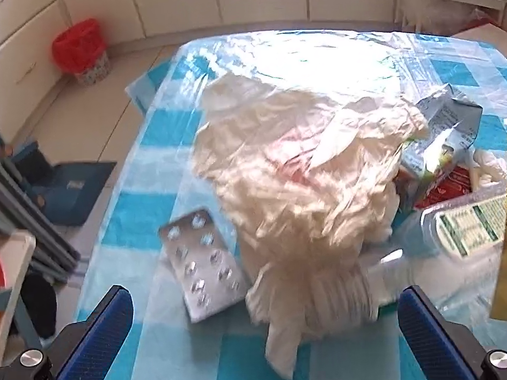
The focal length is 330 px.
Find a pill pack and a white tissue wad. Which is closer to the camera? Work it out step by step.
Pill pack: at (213, 282), depth ≈ 22.1 cm
White tissue wad: at (299, 165), depth ≈ 19.2 cm
Comparison: 19.2 < 22.1
Answer: white tissue wad
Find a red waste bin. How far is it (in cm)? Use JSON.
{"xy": [79, 52], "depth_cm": 114.2}
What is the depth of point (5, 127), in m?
0.953
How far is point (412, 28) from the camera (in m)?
1.031
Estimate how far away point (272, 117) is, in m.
0.232
